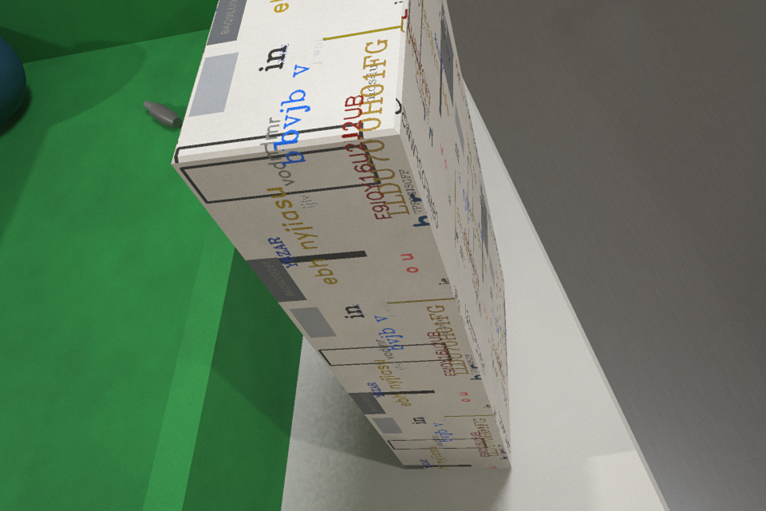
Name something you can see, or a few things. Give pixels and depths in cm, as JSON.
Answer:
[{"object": "plug", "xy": [163, 114], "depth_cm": 41.1}]

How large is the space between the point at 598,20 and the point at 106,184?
1.525m

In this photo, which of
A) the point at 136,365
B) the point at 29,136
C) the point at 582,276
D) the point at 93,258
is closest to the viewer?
the point at 136,365

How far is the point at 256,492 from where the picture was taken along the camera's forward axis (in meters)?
0.256

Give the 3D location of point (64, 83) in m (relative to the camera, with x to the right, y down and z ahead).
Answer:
(-0.218, -0.117, 0.471)

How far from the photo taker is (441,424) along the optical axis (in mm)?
225

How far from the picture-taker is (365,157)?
115 mm

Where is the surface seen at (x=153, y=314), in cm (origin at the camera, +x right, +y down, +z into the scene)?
(-11.4, 3.0, 34.2)

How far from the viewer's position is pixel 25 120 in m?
0.459

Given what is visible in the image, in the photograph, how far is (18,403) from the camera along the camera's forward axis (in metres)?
0.334

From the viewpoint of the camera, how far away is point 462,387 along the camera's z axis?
19.7 cm

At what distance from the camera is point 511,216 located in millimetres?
324

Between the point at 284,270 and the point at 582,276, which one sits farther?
the point at 582,276

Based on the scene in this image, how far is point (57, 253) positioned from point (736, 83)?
4.815ft

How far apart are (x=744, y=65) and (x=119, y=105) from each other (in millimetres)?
1437

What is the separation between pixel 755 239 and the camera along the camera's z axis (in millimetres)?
1259

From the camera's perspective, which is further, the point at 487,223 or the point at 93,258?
the point at 93,258

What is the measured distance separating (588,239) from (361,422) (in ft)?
3.736
